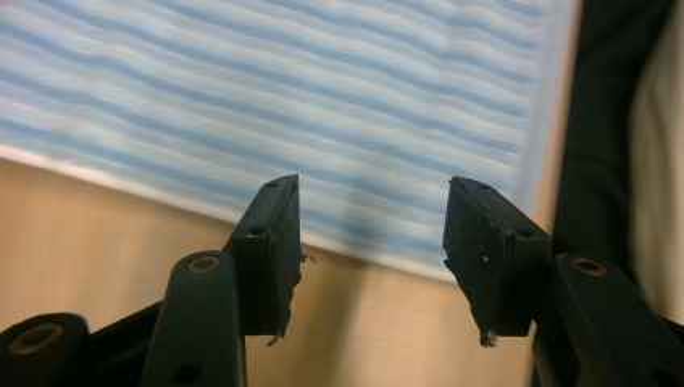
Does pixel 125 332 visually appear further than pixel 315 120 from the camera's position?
No

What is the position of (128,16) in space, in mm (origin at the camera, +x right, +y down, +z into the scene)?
(-105, -87, 171)

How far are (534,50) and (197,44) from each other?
0.574ft

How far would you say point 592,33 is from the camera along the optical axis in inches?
8.74

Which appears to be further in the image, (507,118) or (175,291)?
(507,118)

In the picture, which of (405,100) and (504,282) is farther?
(405,100)

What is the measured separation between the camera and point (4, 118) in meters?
0.161

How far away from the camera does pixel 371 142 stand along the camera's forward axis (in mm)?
173

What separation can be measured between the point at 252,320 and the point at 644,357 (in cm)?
6.8

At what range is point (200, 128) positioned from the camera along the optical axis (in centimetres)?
16.6

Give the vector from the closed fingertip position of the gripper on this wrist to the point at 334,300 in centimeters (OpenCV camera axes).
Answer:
(-1.3, 4.2, 4.8)

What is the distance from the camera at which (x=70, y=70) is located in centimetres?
16.6

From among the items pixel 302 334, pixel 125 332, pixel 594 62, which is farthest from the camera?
pixel 594 62

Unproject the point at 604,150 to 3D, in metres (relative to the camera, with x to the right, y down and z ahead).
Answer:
(0.159, -0.026, 0.211)

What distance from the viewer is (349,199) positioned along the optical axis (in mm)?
168

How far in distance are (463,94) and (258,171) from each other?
0.363 ft

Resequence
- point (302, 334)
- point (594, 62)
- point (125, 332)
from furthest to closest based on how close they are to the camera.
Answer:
point (594, 62)
point (302, 334)
point (125, 332)

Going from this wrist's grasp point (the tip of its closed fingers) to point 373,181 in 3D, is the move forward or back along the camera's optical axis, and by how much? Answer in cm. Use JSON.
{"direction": "forward", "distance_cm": 5.7}

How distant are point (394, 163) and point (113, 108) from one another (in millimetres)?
137

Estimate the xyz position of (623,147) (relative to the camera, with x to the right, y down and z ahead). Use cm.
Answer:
(17.2, -2.8, 21.2)

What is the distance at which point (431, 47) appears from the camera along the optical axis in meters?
0.182

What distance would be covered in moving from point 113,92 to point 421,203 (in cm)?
15.7

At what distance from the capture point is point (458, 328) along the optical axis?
0.541 ft

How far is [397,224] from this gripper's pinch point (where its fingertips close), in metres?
0.058

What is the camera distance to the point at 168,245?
0.521 feet

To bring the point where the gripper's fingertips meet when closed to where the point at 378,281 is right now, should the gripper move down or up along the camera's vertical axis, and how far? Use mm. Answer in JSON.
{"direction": "down", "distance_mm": 34}

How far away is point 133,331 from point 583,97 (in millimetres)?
256
